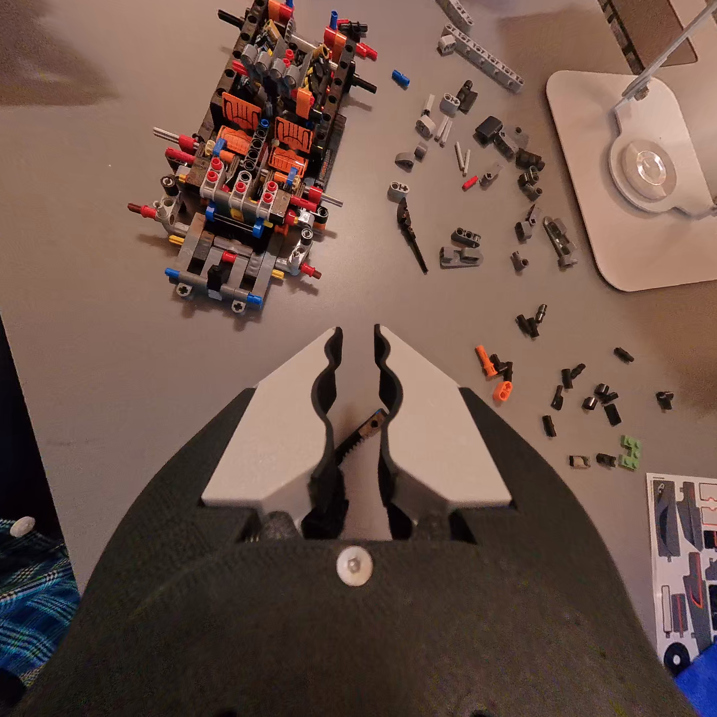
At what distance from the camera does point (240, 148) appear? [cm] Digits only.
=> 19.7
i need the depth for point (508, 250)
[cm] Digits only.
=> 25.2
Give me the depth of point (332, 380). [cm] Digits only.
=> 10.9
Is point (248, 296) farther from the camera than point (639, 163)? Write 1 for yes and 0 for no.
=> 0
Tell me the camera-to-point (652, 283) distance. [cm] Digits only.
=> 27.4
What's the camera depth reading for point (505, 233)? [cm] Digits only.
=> 25.4
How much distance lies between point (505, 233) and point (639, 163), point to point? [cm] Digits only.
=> 16.2
